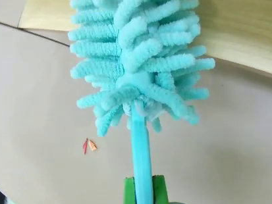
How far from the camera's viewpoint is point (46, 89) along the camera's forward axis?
1.618 feet

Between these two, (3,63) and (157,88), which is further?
(3,63)

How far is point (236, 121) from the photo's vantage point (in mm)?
313

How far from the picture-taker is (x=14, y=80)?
0.539 meters

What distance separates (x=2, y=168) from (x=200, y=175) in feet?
1.719

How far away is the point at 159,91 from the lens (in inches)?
4.83

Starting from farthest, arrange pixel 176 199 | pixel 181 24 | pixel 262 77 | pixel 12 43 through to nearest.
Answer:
pixel 12 43 > pixel 176 199 > pixel 262 77 > pixel 181 24

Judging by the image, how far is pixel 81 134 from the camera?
1.481 ft

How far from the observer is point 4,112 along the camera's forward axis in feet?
1.804

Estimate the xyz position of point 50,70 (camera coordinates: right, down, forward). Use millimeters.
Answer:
(-180, -70, 484)

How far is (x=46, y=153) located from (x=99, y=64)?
1.427 ft

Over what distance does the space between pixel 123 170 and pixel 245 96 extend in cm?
23.7

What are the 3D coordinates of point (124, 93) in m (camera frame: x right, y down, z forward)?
(-0.006, -0.004, 0.123)

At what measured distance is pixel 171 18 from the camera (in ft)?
0.430

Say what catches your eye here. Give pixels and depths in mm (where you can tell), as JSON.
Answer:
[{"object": "handle", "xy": [141, 148], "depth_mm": 124}, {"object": "board", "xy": [270, 17]}]

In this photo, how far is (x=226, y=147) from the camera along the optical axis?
12.60 inches

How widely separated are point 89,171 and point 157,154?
6.01 inches

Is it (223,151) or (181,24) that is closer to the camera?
(181,24)
